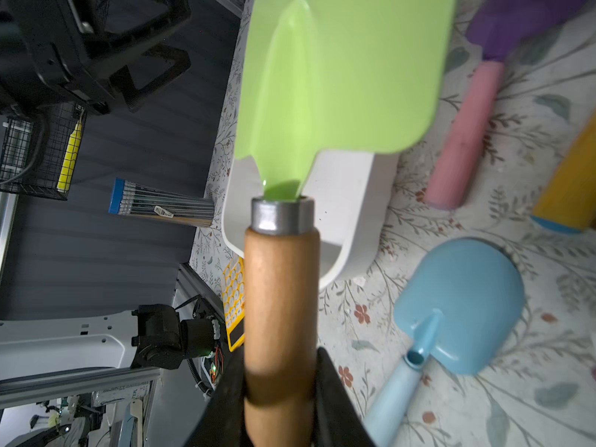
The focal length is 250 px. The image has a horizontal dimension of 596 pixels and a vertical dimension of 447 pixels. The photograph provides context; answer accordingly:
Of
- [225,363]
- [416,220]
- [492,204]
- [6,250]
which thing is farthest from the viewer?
[6,250]

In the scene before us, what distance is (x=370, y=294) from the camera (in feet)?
0.852

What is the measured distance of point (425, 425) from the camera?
8.23 inches

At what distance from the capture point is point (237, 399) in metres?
0.068

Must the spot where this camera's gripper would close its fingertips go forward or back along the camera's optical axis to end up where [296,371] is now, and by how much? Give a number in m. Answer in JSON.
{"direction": "back", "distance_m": 0.029}

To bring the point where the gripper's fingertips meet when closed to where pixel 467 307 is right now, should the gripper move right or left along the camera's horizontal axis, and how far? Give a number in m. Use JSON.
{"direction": "right", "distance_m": 0.125}

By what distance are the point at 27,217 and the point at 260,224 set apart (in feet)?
2.278

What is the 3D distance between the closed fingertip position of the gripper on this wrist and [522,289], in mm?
176

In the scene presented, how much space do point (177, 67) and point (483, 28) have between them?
0.264 meters

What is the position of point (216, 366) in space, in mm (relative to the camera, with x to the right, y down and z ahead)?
(-145, 234, 436)

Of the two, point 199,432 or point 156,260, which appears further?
point 156,260

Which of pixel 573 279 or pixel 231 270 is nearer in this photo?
pixel 573 279

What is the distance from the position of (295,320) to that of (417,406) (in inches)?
8.44

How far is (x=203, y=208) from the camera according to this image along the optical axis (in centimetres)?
56.2

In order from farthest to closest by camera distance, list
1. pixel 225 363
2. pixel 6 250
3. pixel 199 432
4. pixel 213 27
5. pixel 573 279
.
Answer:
1. pixel 213 27
2. pixel 6 250
3. pixel 225 363
4. pixel 573 279
5. pixel 199 432

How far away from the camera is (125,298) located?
0.635m

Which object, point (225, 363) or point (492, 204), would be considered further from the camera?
point (225, 363)

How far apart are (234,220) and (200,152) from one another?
391mm

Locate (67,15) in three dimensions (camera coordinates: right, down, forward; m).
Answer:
(-0.130, -0.109, 0.131)

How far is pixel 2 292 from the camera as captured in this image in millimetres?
483

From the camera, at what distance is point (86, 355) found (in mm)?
320

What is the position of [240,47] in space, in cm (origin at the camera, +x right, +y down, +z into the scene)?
(-14.8, -41.4, 61.7)

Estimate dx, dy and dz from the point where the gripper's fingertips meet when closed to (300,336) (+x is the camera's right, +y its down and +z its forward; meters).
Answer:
(0.006, -0.021, -0.029)

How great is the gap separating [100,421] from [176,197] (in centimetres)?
104.5

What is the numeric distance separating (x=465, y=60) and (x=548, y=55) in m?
0.055

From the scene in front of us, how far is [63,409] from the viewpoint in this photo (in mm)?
889

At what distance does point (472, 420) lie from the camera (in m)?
0.188
